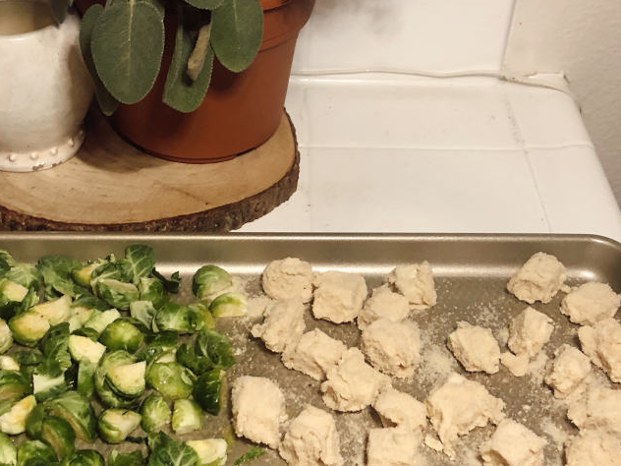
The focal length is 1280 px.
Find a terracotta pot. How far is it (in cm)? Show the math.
Pixel: (227, 96)
Opposite edges: (151, 153), (313, 4)
Size in pixels = sqrt((313 - 151)^2 + (153 - 4)^2) = 220 px
True size: about 14.2 cm
Distance from the camera = focal length * true size / size in pixels = 1280 * 14.2 / 220 = 82.6 cm
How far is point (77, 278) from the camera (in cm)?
78.4
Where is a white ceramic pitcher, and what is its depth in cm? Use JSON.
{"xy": [14, 75], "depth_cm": 78.0}
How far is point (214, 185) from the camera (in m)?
0.827
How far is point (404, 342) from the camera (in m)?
0.736
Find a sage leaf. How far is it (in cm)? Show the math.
Pixel: (128, 47)
Opposite edges: (125, 102), (130, 0)
Size in pixels = sqrt((130 - 125)^2 + (102 - 0)^2) = 102 px
True size: about 5.7 cm
Distance from the camera = focal length * true size / size in pixels = 1280 * 5.7 / 102 = 71.5 cm
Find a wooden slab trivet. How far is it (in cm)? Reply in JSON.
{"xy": [125, 187], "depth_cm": 82.5}
